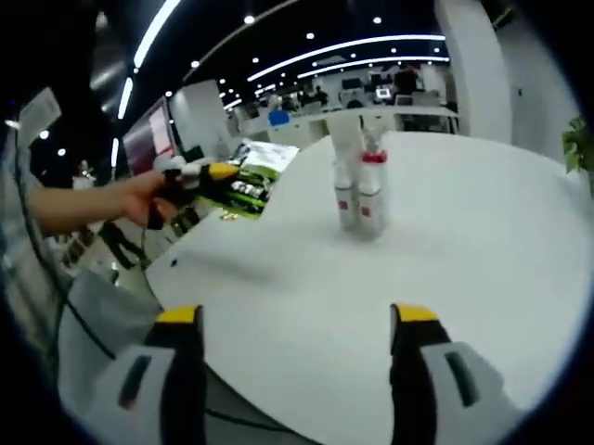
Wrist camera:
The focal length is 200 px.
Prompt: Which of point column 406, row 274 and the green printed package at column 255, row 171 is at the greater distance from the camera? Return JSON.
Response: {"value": "green printed package at column 255, row 171"}

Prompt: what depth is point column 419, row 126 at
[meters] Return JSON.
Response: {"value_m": 2.304}

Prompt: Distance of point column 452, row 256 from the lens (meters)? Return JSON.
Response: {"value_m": 0.214}

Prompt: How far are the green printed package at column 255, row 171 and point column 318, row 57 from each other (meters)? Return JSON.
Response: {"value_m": 6.342}

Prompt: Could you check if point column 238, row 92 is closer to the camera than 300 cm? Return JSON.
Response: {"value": false}

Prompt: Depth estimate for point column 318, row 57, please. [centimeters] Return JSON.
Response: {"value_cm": 430.5}

